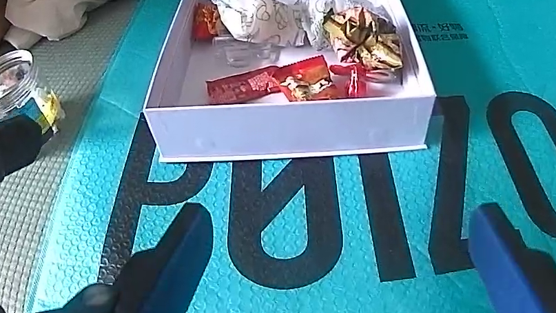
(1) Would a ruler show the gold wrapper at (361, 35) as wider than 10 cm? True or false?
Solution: false
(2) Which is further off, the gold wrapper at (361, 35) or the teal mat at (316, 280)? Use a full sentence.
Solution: For the gold wrapper at (361, 35) versus the teal mat at (316, 280), the deeper object is the gold wrapper.
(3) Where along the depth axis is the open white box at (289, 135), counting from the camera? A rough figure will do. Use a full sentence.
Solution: The open white box at (289, 135) sits 32 cm from the camera.
